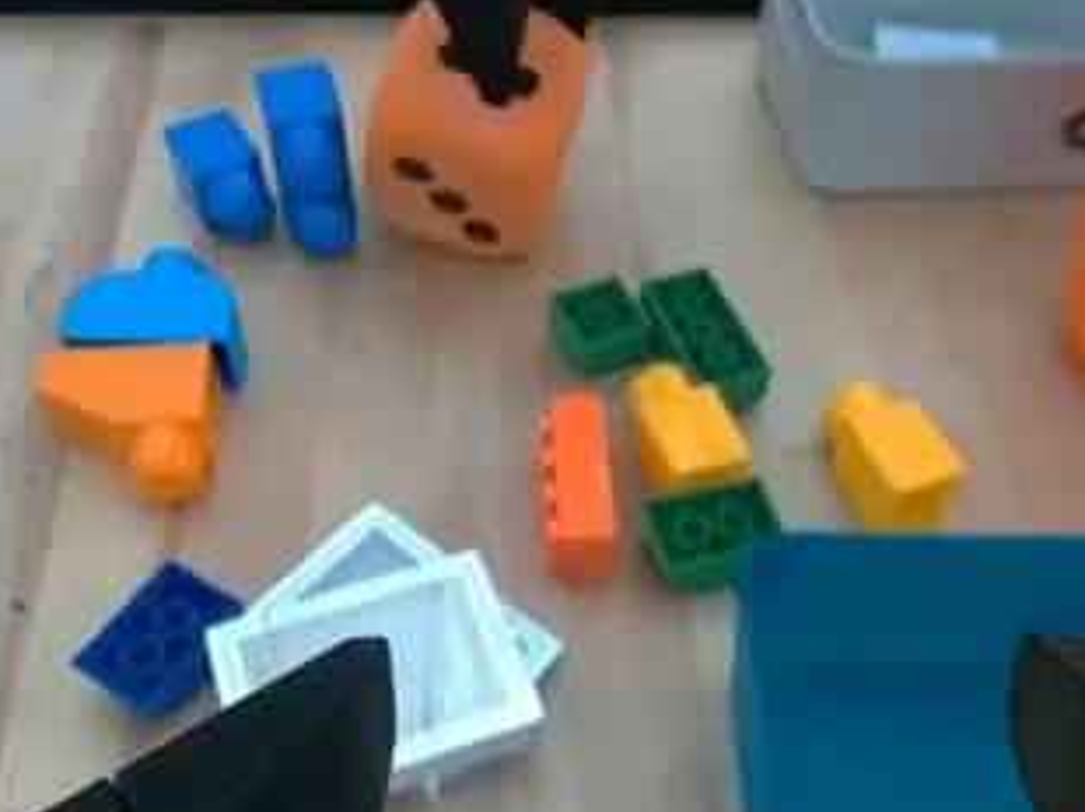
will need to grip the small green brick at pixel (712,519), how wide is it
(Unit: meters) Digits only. 0.046
